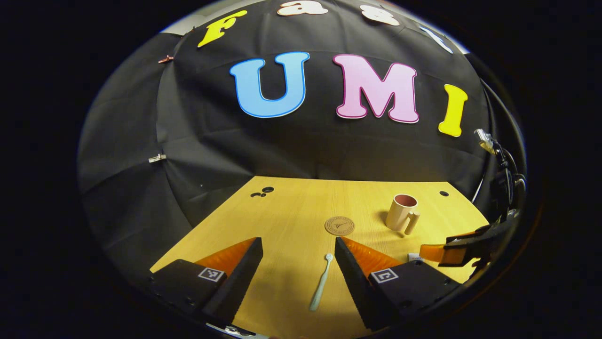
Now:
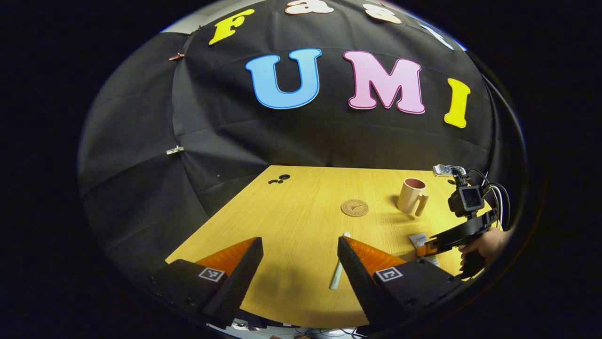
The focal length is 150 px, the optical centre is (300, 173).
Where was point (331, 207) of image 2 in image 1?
[315, 224]
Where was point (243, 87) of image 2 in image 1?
[226, 93]
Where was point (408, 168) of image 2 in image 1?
[399, 180]
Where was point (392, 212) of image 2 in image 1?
[379, 230]
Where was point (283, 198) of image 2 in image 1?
[266, 212]
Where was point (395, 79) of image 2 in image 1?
[388, 86]
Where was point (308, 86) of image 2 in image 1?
[293, 93]
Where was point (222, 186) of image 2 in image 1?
[204, 196]
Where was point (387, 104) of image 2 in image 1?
[378, 113]
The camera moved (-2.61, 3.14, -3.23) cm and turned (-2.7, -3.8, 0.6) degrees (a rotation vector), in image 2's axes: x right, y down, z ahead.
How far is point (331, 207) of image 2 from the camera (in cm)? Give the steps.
In image 1: (315, 224)
Lens distortion: too large to triangulate
Estimated depth: about 45.4 cm
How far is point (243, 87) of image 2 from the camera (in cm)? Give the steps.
In image 1: (226, 93)
Lens distortion: too large to triangulate
Estimated depth: about 53.8 cm
